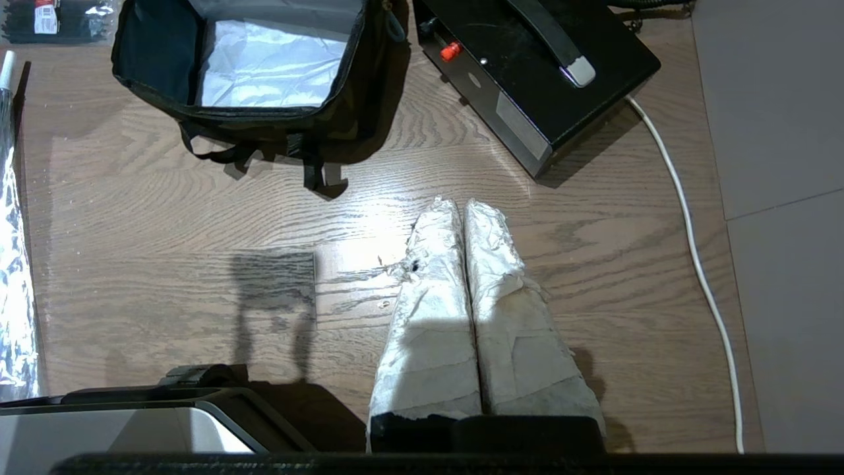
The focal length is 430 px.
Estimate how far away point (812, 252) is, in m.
0.46
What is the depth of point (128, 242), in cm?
65.9
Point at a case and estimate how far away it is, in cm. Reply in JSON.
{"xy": [508, 72], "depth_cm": 50.1}
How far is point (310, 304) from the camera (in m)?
0.63
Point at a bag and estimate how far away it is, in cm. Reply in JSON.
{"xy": [342, 125], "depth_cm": 56.7}
